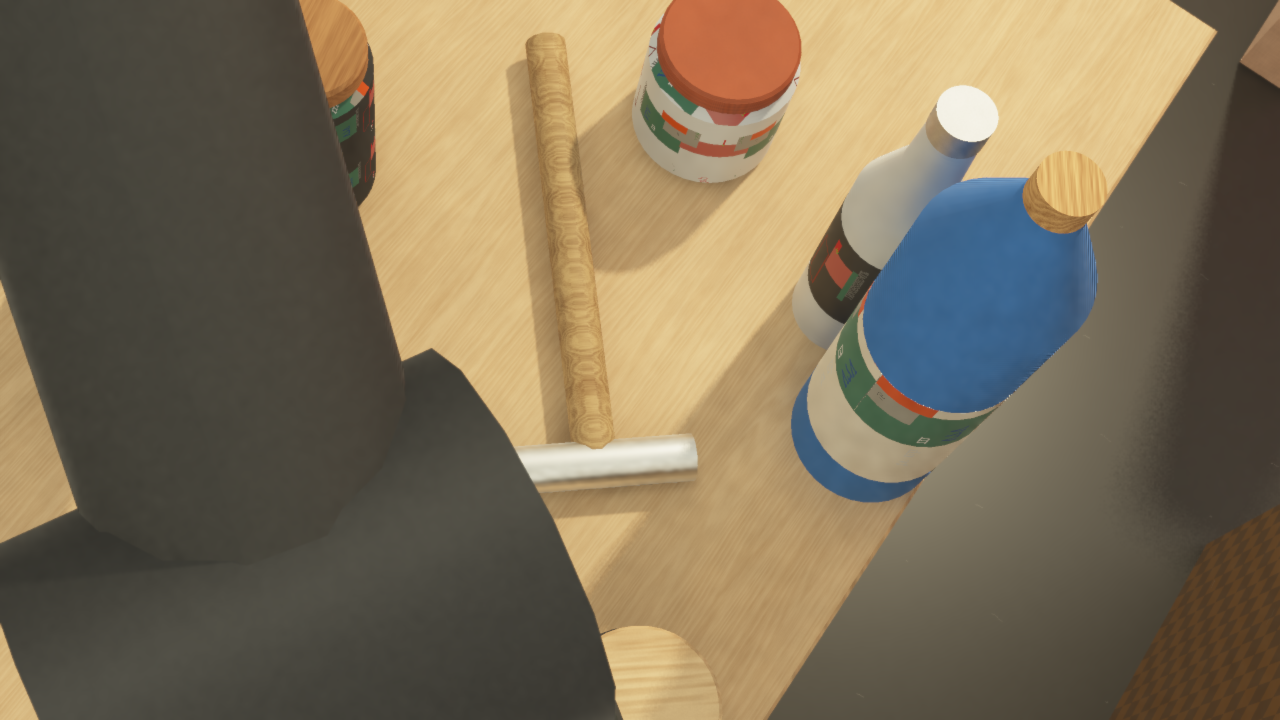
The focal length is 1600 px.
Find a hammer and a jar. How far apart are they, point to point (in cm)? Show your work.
Hammer: pixel (580, 312), depth ≈ 91.0 cm
Jar: pixel (716, 86), depth ≈ 89.5 cm
Gap across the image ≈ 14.7 cm
Depth gap = 91.0 - 89.5 = 1.5 cm
Straight-line distance = √(gap across the image² + depth gap²) = √(14.7² + 1.5²) = 14.8 cm
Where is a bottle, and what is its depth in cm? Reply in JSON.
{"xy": [888, 210], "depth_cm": 81.1}
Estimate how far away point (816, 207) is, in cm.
98.6
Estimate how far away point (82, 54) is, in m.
0.324
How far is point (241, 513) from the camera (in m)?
0.345
